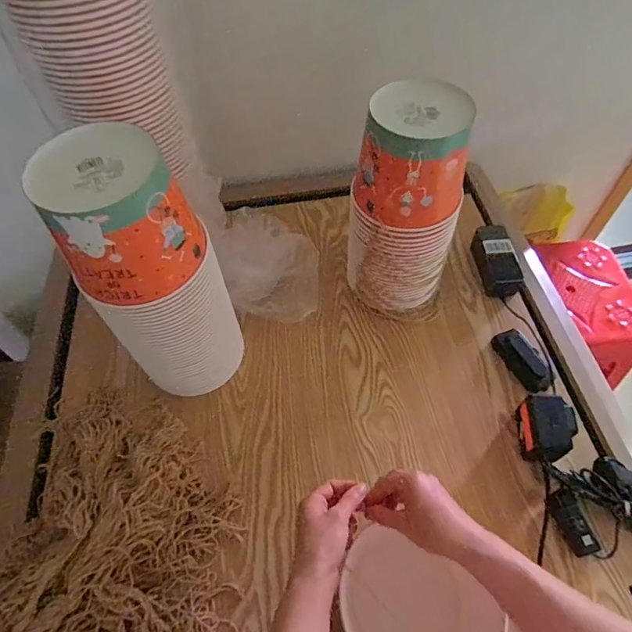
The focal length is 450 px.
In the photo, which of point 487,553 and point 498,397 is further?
point 498,397

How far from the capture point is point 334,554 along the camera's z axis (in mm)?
432

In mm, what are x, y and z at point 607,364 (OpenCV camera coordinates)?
(678, 112, 1040)

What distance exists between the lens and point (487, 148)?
178.6 cm

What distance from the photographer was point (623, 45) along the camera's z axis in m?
1.197

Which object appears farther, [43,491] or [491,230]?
[491,230]

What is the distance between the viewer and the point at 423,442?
66.2 cm

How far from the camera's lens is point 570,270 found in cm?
103.6

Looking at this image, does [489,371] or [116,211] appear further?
[489,371]

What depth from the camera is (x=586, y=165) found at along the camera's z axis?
4.851ft

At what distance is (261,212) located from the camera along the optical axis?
86.8cm

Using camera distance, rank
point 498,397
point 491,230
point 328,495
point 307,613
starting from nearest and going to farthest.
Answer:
1. point 307,613
2. point 328,495
3. point 498,397
4. point 491,230

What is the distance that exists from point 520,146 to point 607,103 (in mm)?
363

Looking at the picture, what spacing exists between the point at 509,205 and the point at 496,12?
2.473ft

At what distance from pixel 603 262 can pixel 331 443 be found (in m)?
0.812

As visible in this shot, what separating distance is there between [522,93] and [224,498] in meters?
1.633

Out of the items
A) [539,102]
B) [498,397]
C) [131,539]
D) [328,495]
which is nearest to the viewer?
[328,495]

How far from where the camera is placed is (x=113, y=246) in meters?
0.431

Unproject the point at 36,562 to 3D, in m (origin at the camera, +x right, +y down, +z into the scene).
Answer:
(-0.342, 0.302, 0.547)

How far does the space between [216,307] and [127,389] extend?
216mm

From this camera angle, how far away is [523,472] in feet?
2.056

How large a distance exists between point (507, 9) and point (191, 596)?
1.776 meters

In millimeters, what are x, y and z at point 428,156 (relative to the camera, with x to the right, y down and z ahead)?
(135, -192, 539)
